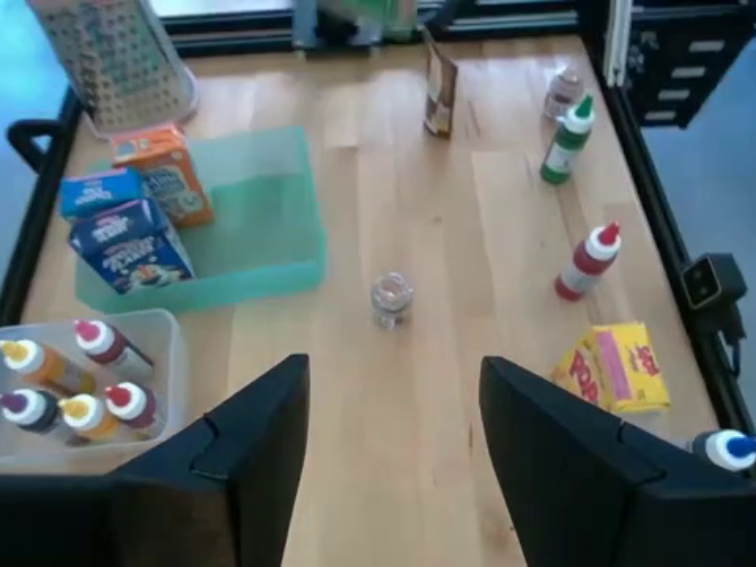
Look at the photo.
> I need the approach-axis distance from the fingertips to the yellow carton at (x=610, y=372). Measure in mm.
Moving straight along its axis, the tool tip reaches the level of the yellow carton at (x=610, y=372) after 240 millimetres.
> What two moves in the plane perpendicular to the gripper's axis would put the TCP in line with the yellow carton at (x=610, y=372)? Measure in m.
The alignment correction needed for the yellow carton at (x=610, y=372) in the gripper's own frame is 0.186 metres to the right and 0.133 metres down.
